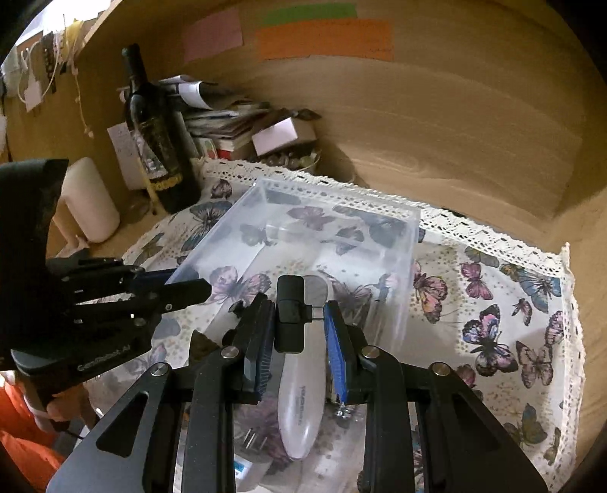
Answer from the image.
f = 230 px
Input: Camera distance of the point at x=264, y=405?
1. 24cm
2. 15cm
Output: 2
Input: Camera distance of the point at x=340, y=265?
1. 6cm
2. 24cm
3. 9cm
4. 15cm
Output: 2
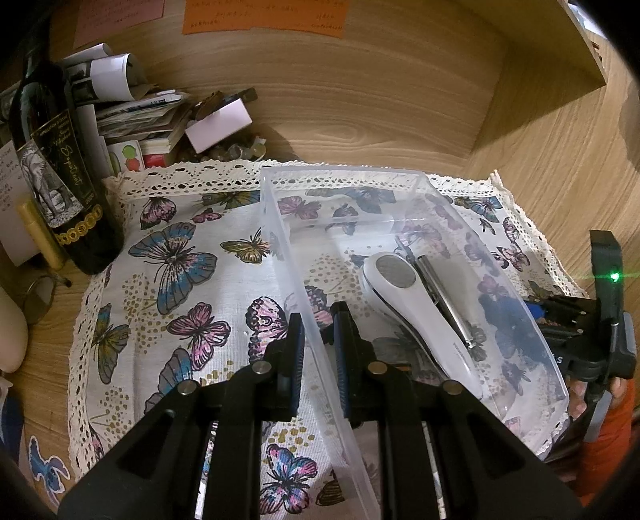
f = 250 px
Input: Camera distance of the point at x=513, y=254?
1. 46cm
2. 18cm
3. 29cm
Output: 3
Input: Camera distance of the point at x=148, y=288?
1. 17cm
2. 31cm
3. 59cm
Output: 1
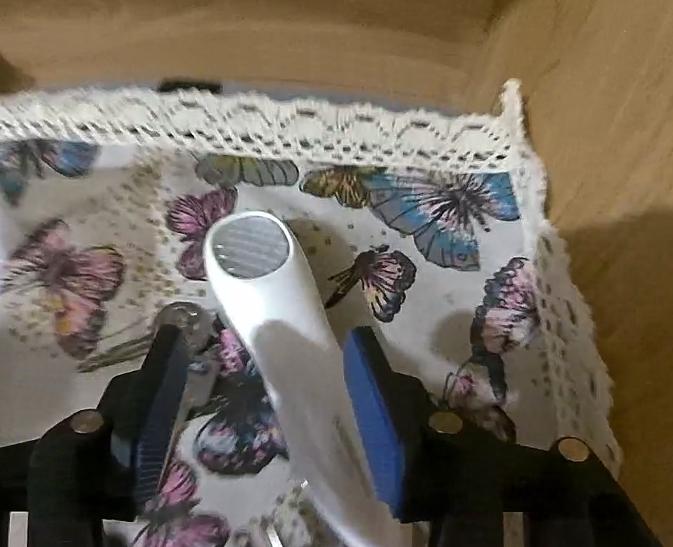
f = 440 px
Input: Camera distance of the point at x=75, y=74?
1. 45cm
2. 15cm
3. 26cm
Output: 3
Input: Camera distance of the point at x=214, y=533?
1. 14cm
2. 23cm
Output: 1
